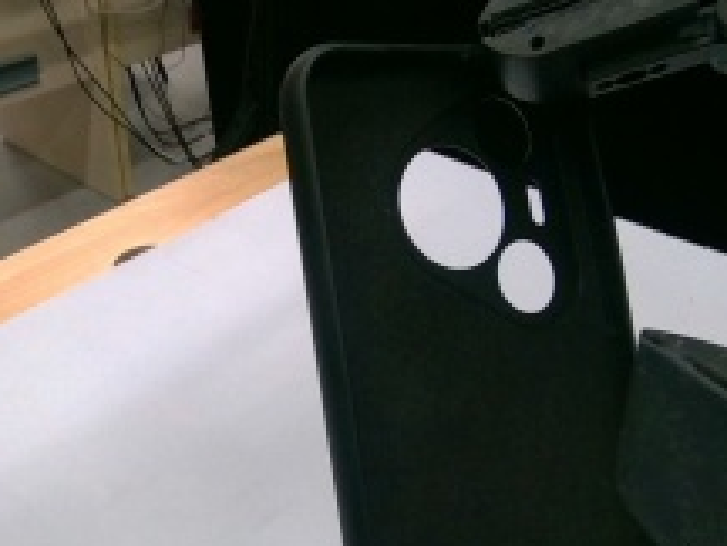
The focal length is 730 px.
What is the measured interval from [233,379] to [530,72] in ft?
0.884

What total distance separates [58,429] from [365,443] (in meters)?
0.263

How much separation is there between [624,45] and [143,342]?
319 millimetres

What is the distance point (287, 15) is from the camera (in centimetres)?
148.4

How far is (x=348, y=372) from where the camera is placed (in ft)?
0.478

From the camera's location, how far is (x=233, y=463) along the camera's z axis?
347 mm

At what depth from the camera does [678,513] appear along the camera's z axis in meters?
0.092

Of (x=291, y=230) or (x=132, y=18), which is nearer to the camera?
(x=291, y=230)

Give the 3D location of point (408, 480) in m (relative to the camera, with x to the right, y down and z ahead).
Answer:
(0.009, 0.042, 0.151)

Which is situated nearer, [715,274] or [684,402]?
[684,402]

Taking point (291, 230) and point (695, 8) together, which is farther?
point (291, 230)

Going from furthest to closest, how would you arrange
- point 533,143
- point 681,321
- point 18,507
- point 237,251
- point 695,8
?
point 237,251, point 681,321, point 18,507, point 533,143, point 695,8

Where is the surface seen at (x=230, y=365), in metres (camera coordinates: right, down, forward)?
(-0.075, 0.052, 0.404)

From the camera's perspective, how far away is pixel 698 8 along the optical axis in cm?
15.9

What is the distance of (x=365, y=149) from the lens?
15.9cm

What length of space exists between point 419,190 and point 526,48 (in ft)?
1.375

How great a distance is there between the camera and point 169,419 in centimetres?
36.6

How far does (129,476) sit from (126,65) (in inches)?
59.24

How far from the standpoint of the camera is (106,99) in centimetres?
163.5

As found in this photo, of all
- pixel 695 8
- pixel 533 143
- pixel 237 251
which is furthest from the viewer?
pixel 237 251

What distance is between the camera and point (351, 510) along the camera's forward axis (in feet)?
0.463

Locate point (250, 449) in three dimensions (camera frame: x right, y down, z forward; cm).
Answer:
(-5.6, 8.8, 35.4)

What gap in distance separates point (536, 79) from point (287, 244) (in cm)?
35.2
